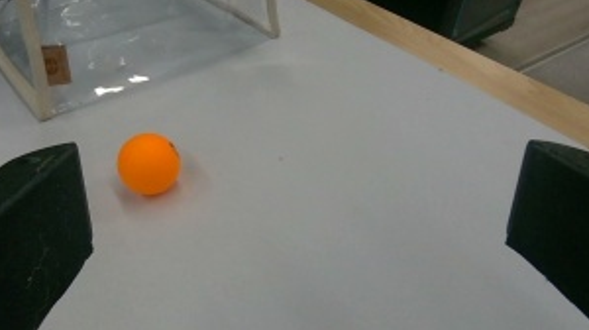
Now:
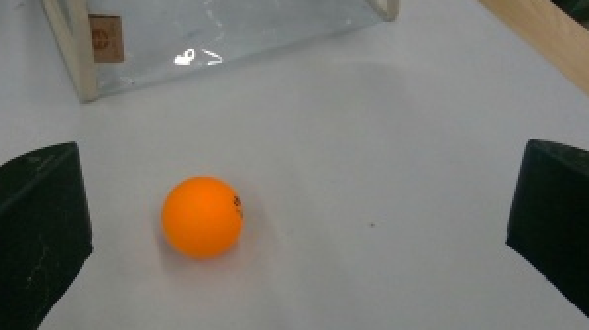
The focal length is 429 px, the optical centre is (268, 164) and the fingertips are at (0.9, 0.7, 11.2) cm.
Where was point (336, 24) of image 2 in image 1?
[234, 45]
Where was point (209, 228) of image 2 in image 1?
[154, 165]
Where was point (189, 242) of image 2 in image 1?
[141, 179]
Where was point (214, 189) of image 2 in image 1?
[154, 138]
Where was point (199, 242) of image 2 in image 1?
[148, 176]
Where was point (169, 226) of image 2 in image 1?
[124, 170]
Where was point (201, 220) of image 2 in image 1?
[147, 159]
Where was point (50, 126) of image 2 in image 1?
[16, 141]
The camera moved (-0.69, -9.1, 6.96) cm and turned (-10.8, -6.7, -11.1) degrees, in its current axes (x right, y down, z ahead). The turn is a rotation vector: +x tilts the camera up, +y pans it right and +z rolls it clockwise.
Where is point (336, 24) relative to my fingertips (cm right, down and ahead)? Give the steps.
Match in image 1: (234, 45)
Lens distortion: small
Corrected for the turn = (234, 45) rotated by (10.8, 6.7, 11.1) degrees = (317, -48)
Shift in y = -48 − 24 = -72 px
Pixels from centre = -48 − 164 = -212 px
Depth = (focal length × move down − pixels from centre × move ahead) / shift = (429 × (-9.1) − (-212) × 6.96) / (-72) = (-3903.9 − (-1475.52)) / (-72) = -2428.38 / (-72) = 33.7 cm
Right of the camera = (x − centre x) × depth / focal length = (336 − 268) × 33.7 / 429 = 5.3 cm
Down from the camera = (y − centre y) × depth / focal length = (24 − 164) × 33.7 / 429 = -11.0 cm
Offset = (right, down, depth) − fingertips = (5.3, -11.0, 33.7) − (0.9, 0.7, 11.2) = (4.4, -11.7, 22.5) cm
Between the fingers? no
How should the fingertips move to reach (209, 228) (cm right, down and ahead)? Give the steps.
Match in image 1: (154, 165)
Lens distortion: small
Corrected for the turn = (154, 165) rotated by (10.8, 6.7, 11.1) degrees = (214, 67)
Shift in y = 67 − 228 = -161 px
Pixels from centre = 67 − 164 = -97 px
Depth = (focal length × move down − pixels from centre × move ahead) / shift = (429 × (-9.1) − (-97) × 6.96) / (-161) = (-3903.9 − (-675.12)) / (-161) = -3228.78 / (-161) = 20.1 cm
Right of the camera = (x − centre x) × depth / focal length = (209 − 268) × 20.1 / 429 = -2.8 cm
Down from the camera = (y − centre y) × depth / focal length = (228 − 164) × 20.1 / 429 = 3.0 cm
Offset = (right, down, depth) − fingertips = (-2.8, 3.0, 20.1) − (0.9, 0.7, 11.2) = (-3.7, 2.3, 8.9) cm
Between the fingers? no
